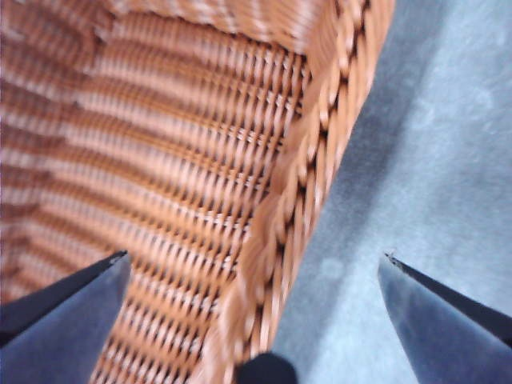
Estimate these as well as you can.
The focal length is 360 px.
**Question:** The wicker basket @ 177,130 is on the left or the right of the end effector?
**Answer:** Left.

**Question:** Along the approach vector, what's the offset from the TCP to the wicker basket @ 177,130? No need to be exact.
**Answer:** 0.09m.

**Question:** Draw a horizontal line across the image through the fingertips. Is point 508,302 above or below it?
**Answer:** Below.

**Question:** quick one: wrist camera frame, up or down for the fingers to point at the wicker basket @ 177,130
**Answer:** Up.

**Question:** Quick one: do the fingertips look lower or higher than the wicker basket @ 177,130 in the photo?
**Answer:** Lower.

